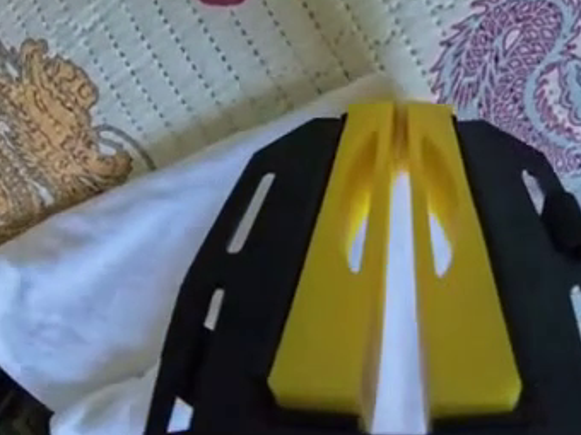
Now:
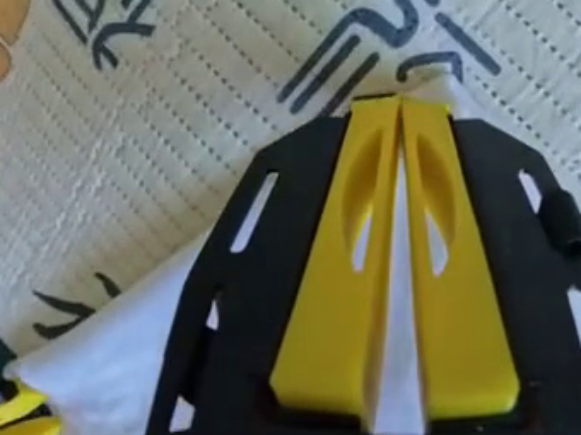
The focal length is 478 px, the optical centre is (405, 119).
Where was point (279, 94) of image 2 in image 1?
hidden
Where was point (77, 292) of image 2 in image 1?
out of view
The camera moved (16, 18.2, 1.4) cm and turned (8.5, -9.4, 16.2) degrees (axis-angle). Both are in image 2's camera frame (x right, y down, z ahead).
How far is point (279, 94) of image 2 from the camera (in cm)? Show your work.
Same point in image 1: hidden, so can't triangulate
Estimated depth ≈ 18.1 cm
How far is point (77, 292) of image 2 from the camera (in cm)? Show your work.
Same point in image 1: out of view, so can't triangulate
Estimated depth ≈ 21.3 cm
